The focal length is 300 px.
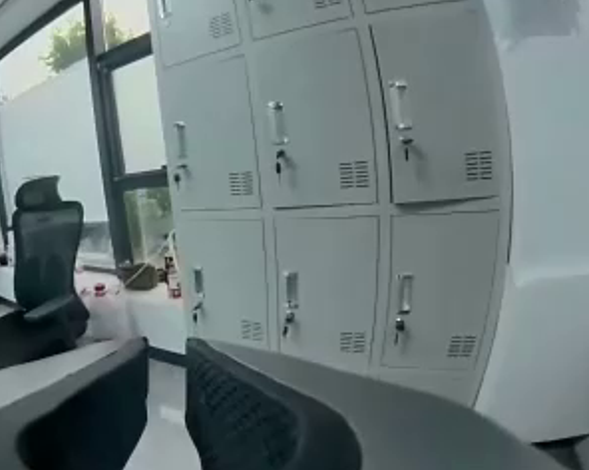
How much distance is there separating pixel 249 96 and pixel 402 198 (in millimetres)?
456

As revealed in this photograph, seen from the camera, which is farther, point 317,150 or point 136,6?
point 136,6

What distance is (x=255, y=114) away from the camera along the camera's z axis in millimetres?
756

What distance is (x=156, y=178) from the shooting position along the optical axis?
5.357ft

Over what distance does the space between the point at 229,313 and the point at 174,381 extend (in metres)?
0.83

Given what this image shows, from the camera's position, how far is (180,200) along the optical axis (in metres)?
0.85

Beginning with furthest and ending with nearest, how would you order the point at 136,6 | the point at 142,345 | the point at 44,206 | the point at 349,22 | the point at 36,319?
the point at 136,6, the point at 44,206, the point at 36,319, the point at 349,22, the point at 142,345

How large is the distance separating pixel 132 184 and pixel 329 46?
58.58 inches

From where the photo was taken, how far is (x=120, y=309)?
1.47 meters

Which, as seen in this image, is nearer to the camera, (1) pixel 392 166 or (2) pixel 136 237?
(1) pixel 392 166

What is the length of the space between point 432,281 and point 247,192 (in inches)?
20.70

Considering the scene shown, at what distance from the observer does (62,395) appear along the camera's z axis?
0.166 ft

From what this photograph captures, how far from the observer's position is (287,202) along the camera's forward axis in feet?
2.64

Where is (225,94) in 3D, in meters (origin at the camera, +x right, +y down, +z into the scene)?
(-0.165, -0.381, 0.753)

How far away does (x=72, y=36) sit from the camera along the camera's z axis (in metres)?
1.50

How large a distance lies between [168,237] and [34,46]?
2093mm

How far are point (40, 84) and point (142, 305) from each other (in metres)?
2.02

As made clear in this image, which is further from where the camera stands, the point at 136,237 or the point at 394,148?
the point at 136,237

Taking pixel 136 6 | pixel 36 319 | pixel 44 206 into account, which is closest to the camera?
pixel 36 319

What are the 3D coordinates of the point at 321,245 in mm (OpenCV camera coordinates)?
(70, 28, 820)

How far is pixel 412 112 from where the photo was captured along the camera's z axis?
70.2 cm

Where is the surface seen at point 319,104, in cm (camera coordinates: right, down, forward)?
(7.5, -31.4, 73.1)

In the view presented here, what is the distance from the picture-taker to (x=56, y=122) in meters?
1.69
